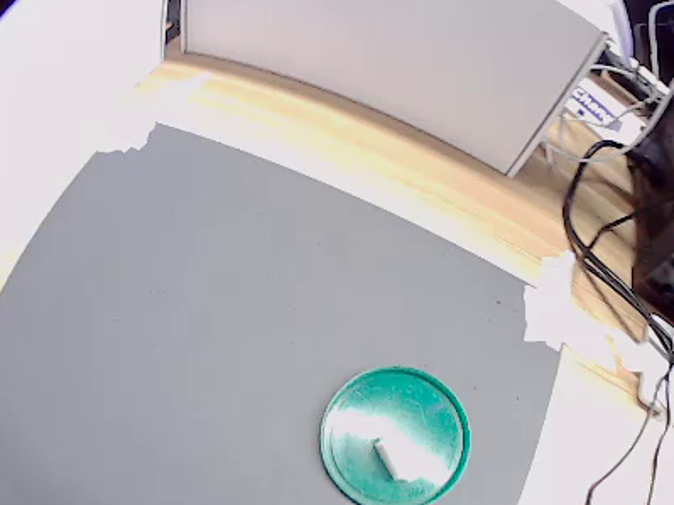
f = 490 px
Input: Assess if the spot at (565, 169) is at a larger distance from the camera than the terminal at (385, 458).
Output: yep
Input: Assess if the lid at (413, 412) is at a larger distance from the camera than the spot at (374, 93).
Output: nope
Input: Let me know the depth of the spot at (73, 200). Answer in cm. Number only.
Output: 30.7
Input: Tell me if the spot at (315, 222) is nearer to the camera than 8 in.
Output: nope
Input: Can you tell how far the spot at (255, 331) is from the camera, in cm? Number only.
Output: 27.7
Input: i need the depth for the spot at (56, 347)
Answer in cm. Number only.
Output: 25.0
